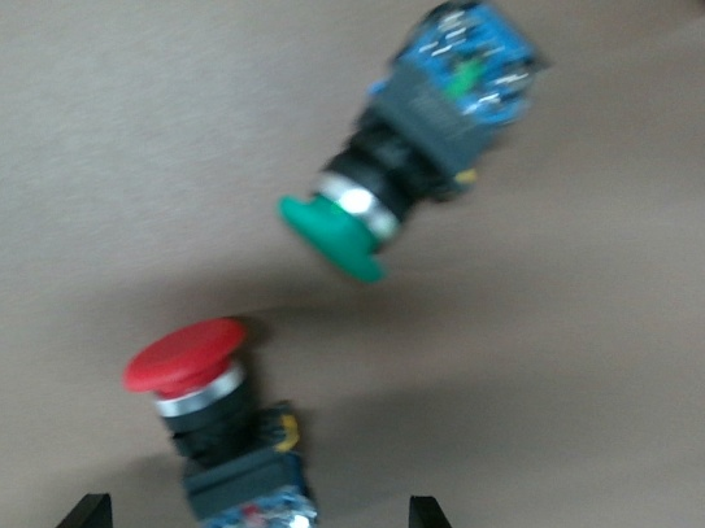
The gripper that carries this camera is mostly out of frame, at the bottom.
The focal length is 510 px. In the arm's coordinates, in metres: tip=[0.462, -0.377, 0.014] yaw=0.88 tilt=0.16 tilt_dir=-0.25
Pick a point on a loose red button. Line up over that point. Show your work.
Loose red button: at (217, 440)
Going straight down, the gripper lands at: (262, 507)
Gap right in the image ≈ -0.013 m
Gap up in the image ≈ 0.025 m
Image right, in the arm's axes = (cos(yaw), sin(yaw)) = (cos(0.88), sin(0.88)) = (0.637, 0.771)
Image up, in the arm's axes = (-sin(yaw), cos(yaw)) = (-0.771, 0.637)
Move = gap right · image right + gap up · image up = -0.013 · (0.637, 0.771) + 0.025 · (-0.771, 0.637) = (-0.028, 0.006) m
Goal = tip + move = (0.462, -0.377) + (-0.028, 0.006) = (0.434, -0.371) m
Distance to move = √((-0.028)² + 0.006²) = 0.029 m
Already lined up (within 0.02 m)? 0.029 ≥ 0.02, so no
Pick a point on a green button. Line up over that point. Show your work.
Green button: at (407, 144)
Going straight down, the gripper lands at: (262, 507)
Gap right in the image ≈ 0.041 m
Gap up in the image ≈ 0.110 m
Image right, in the arm's axes = (cos(yaw), sin(yaw)) = (cos(0.88), sin(0.88)) = (0.637, 0.771)
Image up, in the arm's axes = (-sin(yaw), cos(yaw)) = (-0.771, 0.637)
Move = gap right · image right + gap up · image up = 0.041 · (0.637, 0.771) + 0.110 · (-0.771, 0.637) = (-0.059, 0.102) m
Goal = tip + move = (0.462, -0.377) + (-0.059, 0.102) = (0.403, -0.275) m
Distance to move = √((-0.059)² + 0.102²) = 0.118 m
Already lined up (within 0.02 m)? 0.118 ≥ 0.02, so no
